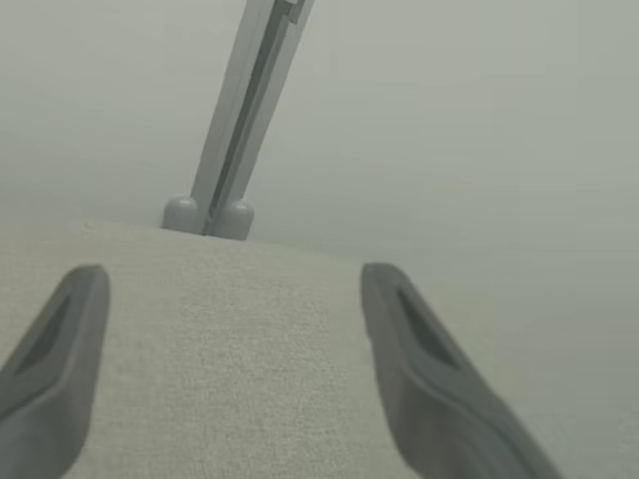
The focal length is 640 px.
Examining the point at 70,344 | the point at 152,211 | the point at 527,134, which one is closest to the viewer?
the point at 70,344

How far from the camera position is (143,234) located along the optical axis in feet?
1.352

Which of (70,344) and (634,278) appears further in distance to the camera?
(634,278)

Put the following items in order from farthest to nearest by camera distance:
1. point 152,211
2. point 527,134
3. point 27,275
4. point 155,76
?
point 527,134 > point 152,211 > point 155,76 > point 27,275

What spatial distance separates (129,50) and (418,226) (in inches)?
17.67

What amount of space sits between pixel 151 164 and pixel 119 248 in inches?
12.62

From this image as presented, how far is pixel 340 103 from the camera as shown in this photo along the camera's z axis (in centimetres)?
72.9

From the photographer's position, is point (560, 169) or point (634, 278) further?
point (634, 278)

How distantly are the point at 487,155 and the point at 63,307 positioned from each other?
31.16 inches

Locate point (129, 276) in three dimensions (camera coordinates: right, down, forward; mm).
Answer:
(-110, 22, 362)

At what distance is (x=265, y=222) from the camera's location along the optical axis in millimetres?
799

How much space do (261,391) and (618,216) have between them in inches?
31.42

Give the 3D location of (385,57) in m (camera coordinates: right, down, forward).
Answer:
(0.071, -0.202, 0.708)

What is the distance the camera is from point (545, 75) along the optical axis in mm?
786

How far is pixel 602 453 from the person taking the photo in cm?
38.5

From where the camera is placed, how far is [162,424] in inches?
10.82

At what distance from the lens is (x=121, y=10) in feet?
1.897

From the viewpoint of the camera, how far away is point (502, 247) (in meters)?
0.938

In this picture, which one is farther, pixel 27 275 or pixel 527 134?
pixel 527 134

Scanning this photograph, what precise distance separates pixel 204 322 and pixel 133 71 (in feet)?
1.207

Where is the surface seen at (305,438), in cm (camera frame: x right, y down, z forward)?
(-0.8, 9.0, 30.0)

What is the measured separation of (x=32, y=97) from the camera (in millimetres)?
597

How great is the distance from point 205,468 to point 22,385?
0.662 ft
